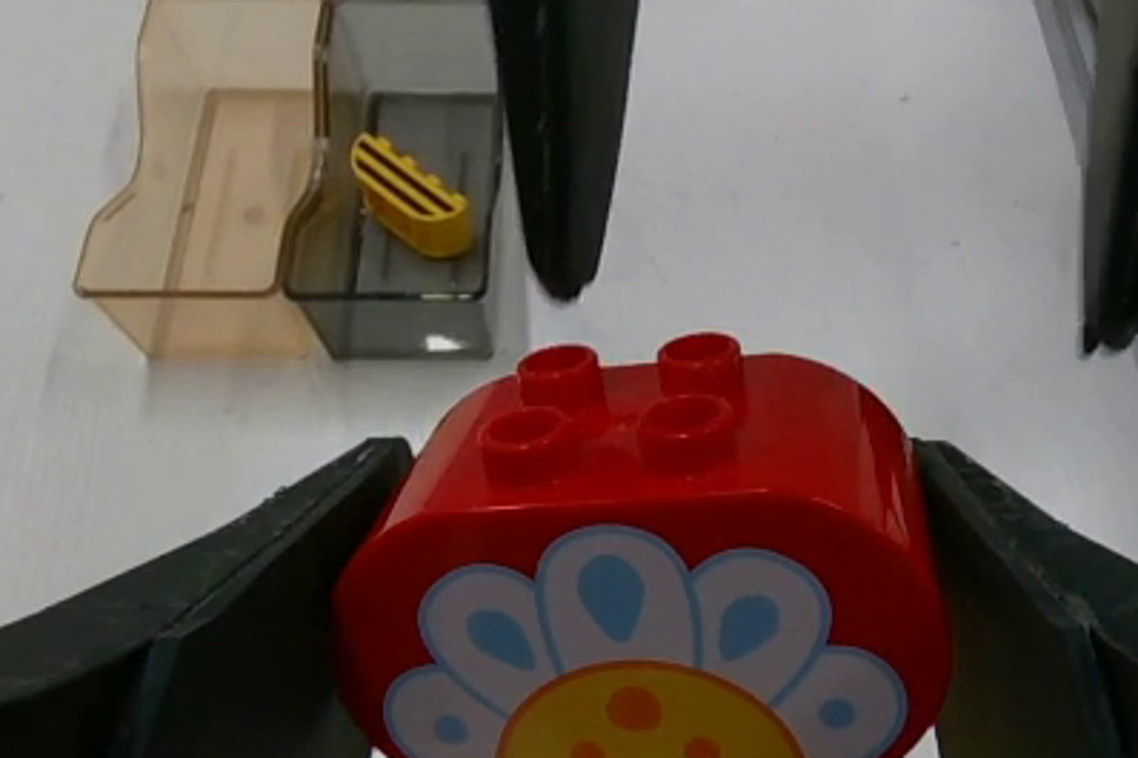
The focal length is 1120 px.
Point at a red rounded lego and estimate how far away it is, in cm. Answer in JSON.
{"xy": [644, 584], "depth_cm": 10.9}
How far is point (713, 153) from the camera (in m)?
0.558
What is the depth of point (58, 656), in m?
0.078
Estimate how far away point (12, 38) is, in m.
0.564
